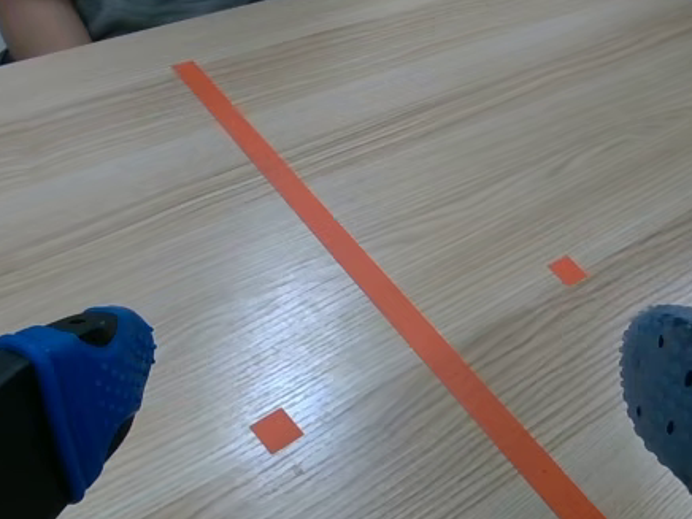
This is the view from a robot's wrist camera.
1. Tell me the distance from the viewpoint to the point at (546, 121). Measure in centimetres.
48.1 cm
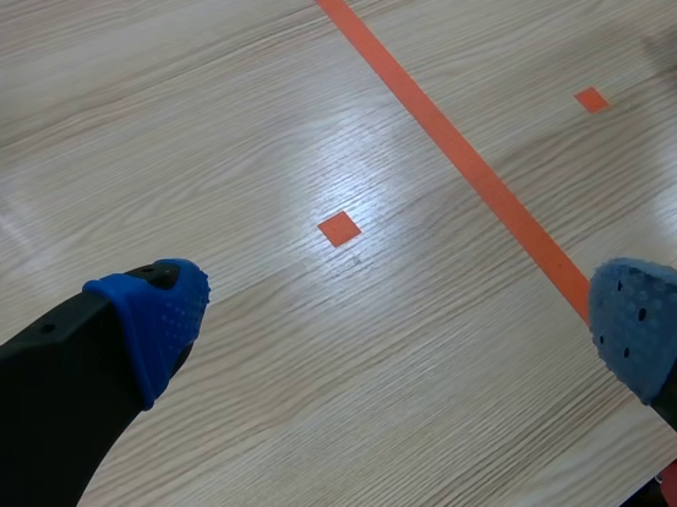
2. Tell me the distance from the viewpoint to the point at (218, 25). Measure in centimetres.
36.8 cm
